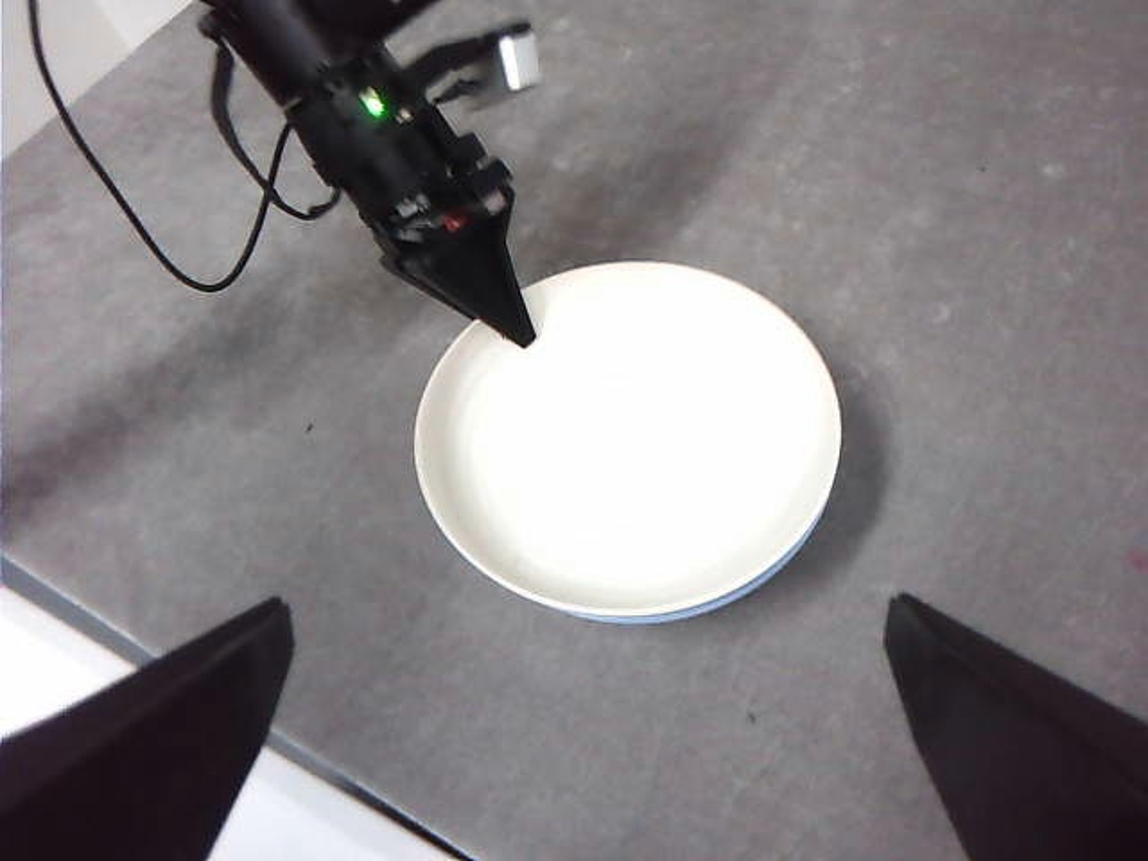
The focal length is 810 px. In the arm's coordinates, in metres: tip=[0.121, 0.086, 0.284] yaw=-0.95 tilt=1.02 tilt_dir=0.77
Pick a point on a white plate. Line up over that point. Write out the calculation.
White plate: at (628, 440)
Where the gripper would land: below the picture
Gap right in the picture ≈ -0.033 m
Gap up in the picture ≈ 0.204 m
Picture right, in the arm's axes = (cos(yaw), sin(yaw)) = (cos(-0.95), sin(-0.95)) = (0.582, -0.813)
Picture up, in the arm's axes = (-sin(yaw), cos(yaw)) = (0.813, 0.582)
Move = gap right * picture right + gap up * picture up = -0.033 * (0.582, -0.813) + 0.204 * (0.813, 0.582) = (0.147, 0.146) m
Goal = tip + move = (0.121, 0.086) + (0.147, 0.146) = (0.268, 0.232) m
Distance to move = sqrt(0.147^2 + 0.146^2) = 0.207 m
Lined up already (within 0.02 m)? 0.207 >= 0.02, so no
